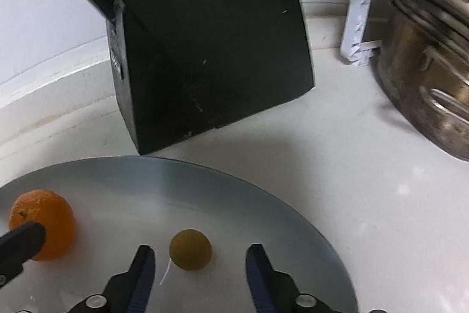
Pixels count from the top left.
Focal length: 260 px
Would you mind estimating how wide the small brown round fruit seen at <190, 247> is?
[A] 0.050 metres
[B] 0.023 metres
Answer: [B] 0.023 metres
Compute the depth of the small brown round fruit seen at <190, 247> in camera coordinates.
[A] 1.079 metres
[B] 0.271 metres
[C] 0.136 metres
[D] 0.541 metres
Answer: [C] 0.136 metres
